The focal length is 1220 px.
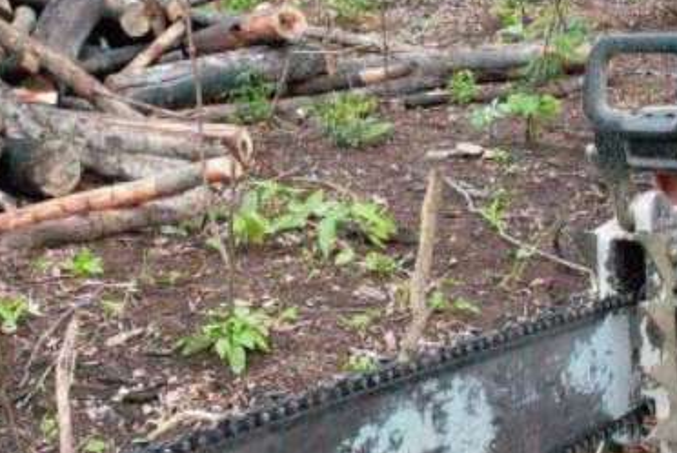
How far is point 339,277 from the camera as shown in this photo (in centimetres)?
435

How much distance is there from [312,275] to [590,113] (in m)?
2.21

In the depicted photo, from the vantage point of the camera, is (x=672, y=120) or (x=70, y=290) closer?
(x=672, y=120)

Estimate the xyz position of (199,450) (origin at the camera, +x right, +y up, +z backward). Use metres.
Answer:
(-0.20, -0.32, -1.74)

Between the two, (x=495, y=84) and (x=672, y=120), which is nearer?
(x=672, y=120)

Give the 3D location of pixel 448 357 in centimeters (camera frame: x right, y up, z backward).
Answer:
(18, -22, -207)

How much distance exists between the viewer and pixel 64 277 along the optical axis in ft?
14.1

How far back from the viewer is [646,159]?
86.6 inches

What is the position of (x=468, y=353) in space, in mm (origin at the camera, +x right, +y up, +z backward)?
(217, -214, -2099)

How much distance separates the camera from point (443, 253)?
4.62 meters

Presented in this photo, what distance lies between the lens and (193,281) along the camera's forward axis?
431cm

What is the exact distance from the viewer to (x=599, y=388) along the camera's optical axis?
7.87 ft

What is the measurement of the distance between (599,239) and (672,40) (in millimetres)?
445

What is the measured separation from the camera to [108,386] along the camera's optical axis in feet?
11.6

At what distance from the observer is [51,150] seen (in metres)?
4.94

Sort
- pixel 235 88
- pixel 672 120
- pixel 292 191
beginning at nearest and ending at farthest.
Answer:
pixel 672 120
pixel 292 191
pixel 235 88

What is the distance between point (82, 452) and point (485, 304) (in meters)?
1.56

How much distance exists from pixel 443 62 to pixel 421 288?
4.69 m

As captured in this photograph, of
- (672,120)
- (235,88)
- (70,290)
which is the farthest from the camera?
(235,88)

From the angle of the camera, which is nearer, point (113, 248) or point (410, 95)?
point (113, 248)

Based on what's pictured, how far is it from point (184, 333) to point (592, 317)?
1.84 m

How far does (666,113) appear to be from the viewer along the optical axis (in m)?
2.29

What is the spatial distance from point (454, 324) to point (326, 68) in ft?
10.2
